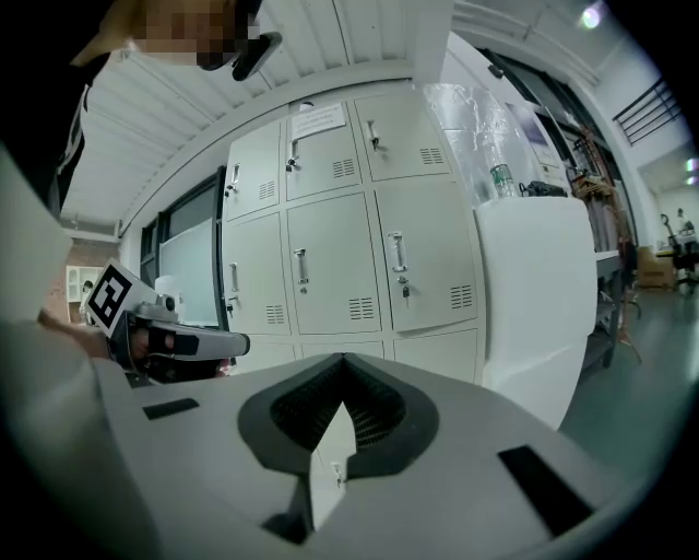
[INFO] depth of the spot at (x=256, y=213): 21.3 in
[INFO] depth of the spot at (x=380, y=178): 18.2 in
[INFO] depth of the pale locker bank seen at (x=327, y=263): 19.4 in
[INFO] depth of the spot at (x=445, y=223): 16.6 in
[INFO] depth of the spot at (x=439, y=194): 16.7 in
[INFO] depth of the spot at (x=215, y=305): 54.2 in
